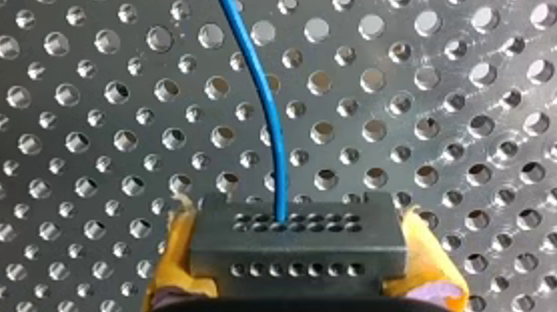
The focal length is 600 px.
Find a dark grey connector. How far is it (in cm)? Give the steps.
Pixel: (297, 235)
Edge pixels: (189, 246), (403, 244)
Size in pixels = √((403 − 189)² + (246 − 244)²) = 214 px
Actual size ≈ 4.1 cm
Distance = focal length × actual size ÷ size in pixels = 600 × 4.1 ÷ 214 = 11.5 cm
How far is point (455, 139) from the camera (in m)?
0.234
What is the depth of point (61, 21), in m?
0.229
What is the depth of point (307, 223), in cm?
12.0
